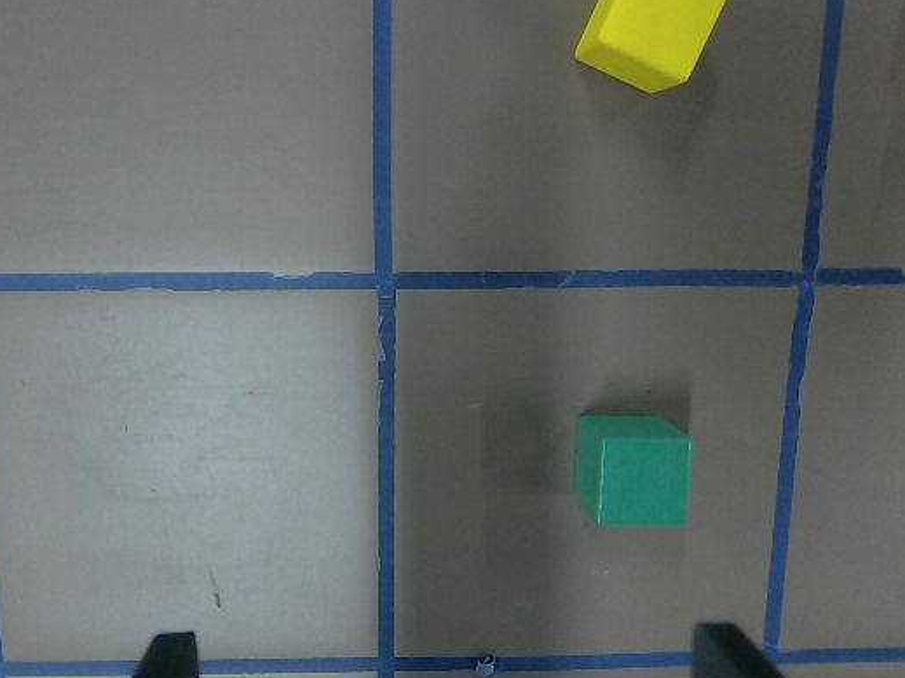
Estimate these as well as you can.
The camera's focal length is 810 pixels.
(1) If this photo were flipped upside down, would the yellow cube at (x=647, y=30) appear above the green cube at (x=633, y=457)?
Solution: no
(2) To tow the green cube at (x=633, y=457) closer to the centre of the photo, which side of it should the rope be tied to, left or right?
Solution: left
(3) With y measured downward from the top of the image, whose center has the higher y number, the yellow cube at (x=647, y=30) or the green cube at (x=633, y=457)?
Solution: the green cube
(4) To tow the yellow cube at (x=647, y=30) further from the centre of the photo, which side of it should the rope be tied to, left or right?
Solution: right
